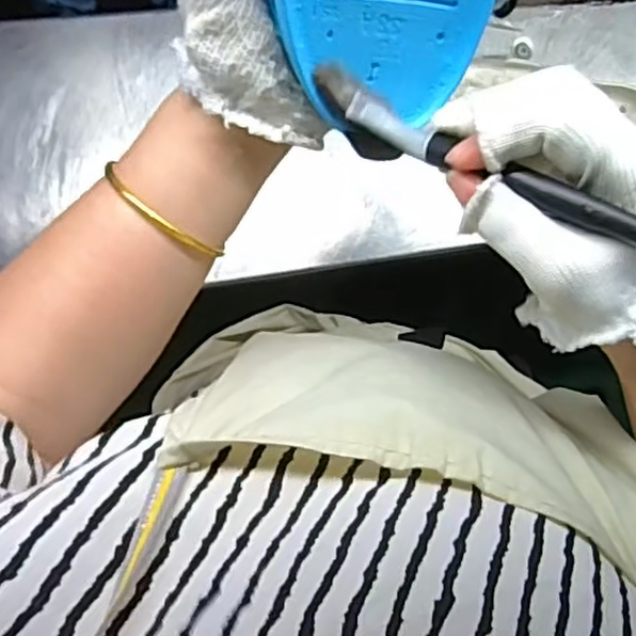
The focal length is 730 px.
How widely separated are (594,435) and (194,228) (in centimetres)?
21.7

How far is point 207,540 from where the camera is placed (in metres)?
0.245

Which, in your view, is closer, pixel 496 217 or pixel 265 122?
pixel 496 217

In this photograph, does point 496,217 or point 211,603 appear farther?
point 496,217

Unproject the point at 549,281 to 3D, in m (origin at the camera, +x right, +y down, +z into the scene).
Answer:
(0.091, -0.014, 0.274)

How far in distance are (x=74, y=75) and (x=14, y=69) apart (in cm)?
4.8

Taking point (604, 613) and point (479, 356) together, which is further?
point (479, 356)

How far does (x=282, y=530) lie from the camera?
0.240m

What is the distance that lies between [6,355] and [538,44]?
0.556 meters

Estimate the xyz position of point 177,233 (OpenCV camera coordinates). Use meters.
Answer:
(-0.057, -0.037, 0.345)

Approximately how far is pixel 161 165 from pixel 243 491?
0.152 meters

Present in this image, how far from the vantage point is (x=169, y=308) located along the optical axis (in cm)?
37.1

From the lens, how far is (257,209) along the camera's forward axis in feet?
2.598

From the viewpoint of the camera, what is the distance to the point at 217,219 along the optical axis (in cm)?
35.4

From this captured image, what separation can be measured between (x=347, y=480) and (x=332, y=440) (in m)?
0.016

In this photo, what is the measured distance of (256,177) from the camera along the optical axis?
35.3 cm

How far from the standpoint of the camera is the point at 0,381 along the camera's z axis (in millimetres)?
334

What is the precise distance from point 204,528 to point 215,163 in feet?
0.524

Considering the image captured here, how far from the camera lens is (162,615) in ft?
0.728

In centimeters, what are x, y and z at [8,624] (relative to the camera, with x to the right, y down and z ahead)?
(-7.8, 8.2, 21.4)

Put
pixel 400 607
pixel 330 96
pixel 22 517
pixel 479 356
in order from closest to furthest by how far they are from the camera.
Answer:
pixel 400 607 < pixel 22 517 < pixel 330 96 < pixel 479 356

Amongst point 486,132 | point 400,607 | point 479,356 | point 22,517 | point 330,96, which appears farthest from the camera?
point 479,356

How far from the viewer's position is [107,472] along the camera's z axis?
26.2 centimetres
